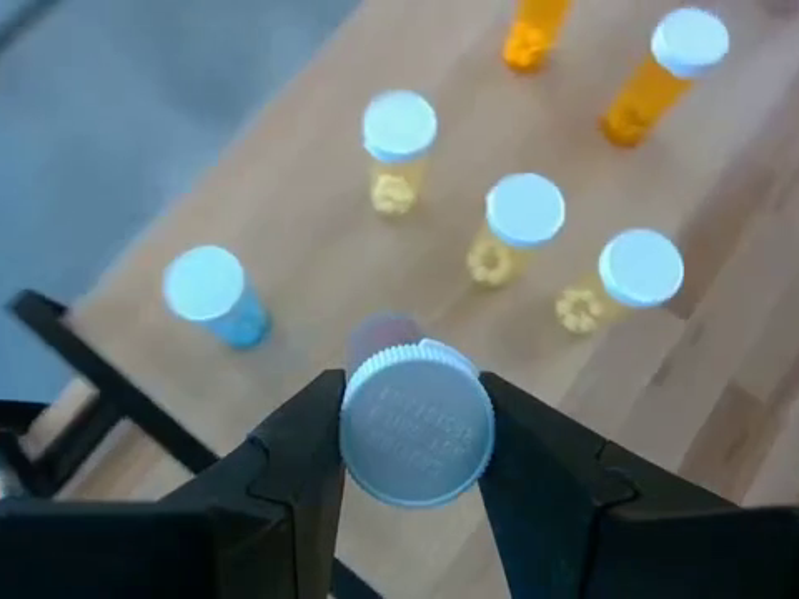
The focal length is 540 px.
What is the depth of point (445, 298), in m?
0.239
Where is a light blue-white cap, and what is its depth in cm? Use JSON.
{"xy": [640, 263], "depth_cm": 18.1}
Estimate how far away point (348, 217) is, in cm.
24.8
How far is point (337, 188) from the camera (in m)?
0.252
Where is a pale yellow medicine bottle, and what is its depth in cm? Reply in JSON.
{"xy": [525, 200], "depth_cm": 18.6}
